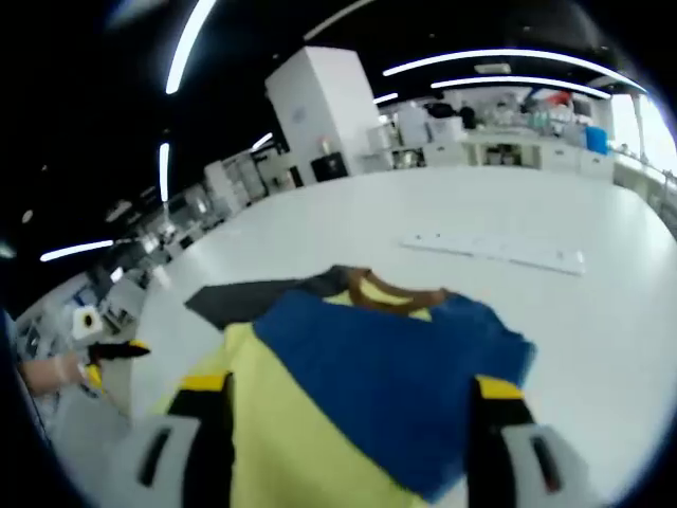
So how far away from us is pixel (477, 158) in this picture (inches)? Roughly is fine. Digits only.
86
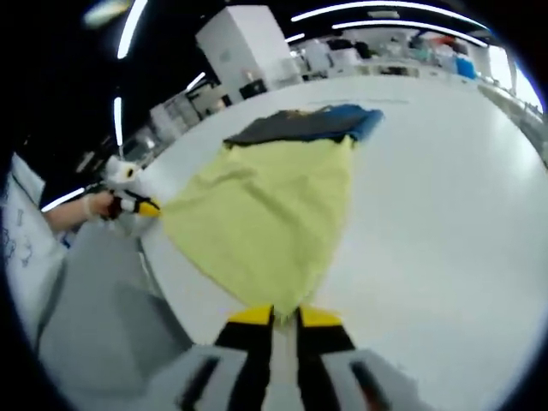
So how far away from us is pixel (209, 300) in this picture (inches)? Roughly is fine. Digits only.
6
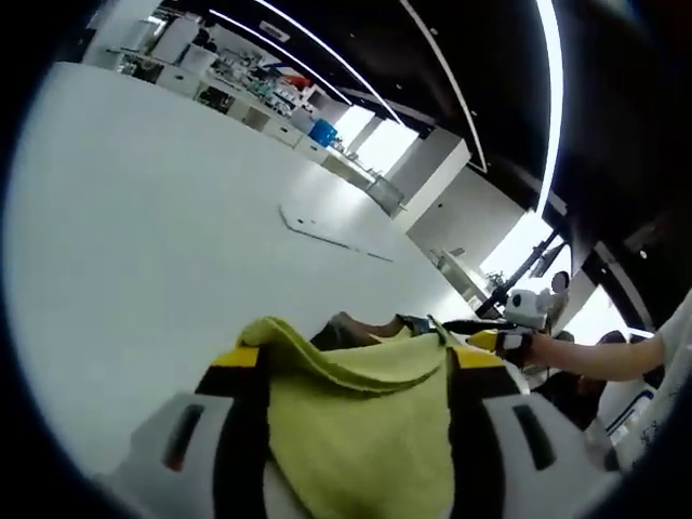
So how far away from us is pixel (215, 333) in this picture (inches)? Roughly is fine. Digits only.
5
